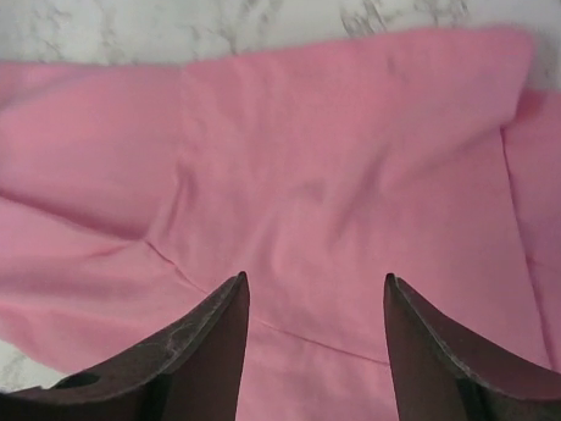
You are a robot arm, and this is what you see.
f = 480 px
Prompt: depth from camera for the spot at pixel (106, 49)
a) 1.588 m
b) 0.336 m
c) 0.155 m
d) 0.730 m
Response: b)

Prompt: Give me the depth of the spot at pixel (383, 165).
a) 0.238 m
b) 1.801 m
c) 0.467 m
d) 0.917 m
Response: a)

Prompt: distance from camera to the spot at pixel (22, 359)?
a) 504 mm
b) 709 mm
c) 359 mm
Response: c)

